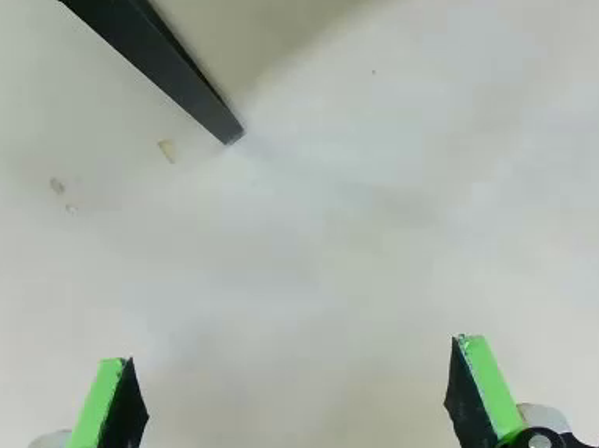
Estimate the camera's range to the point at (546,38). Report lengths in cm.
The depth is 23.7 cm.
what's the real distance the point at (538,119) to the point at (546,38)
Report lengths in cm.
The distance is about 4.0 cm.
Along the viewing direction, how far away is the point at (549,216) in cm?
The point at (549,216) sits about 23.2 cm away.
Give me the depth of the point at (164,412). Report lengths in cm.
Estimated at 24.4 cm.
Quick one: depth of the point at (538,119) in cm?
Its depth is about 23.5 cm.
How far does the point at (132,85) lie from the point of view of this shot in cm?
It's about 25.7 cm away.
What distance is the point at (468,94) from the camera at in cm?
24.0 cm.
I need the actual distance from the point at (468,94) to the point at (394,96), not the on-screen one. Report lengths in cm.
~3.3 cm
